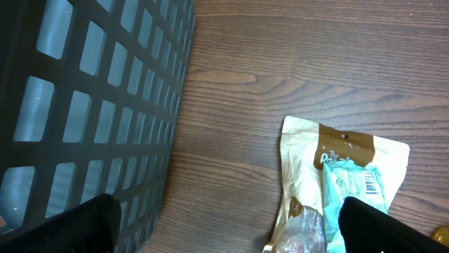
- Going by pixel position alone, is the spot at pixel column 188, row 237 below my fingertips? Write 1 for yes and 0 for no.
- 1
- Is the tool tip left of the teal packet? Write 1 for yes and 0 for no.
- 1
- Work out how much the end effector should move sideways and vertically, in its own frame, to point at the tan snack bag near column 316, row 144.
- right by 10.9 cm, then down by 6.6 cm
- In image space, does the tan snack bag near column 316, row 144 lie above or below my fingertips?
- above
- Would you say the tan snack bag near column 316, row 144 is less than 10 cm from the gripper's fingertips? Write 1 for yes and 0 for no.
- 0
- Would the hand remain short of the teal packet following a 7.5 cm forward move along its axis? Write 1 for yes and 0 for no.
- 1
